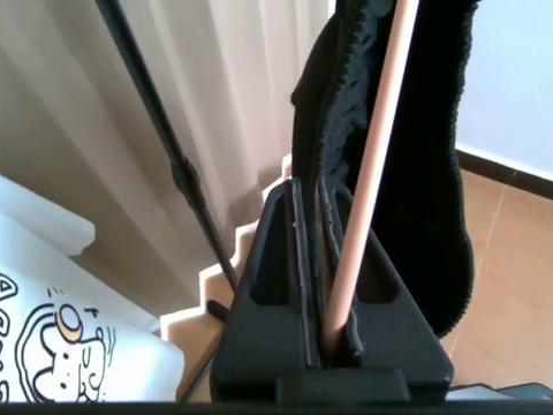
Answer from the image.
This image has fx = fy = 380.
Camera distance of point (524, 345)? No need to be exact.
114 cm
What's the depth to point (61, 112)? No need to be exact.
58 cm
Guess how far point (467, 122) is from the lens. No need to be exact.
139 cm
Guess how far point (550, 366) is from the lens. No need to be exact.
109 cm
In this picture, how far from the camera is point (535, 337)? No need to be exact.
115 cm
Point (524, 345) to point (550, 366), how far? No need to be exact.
8 cm
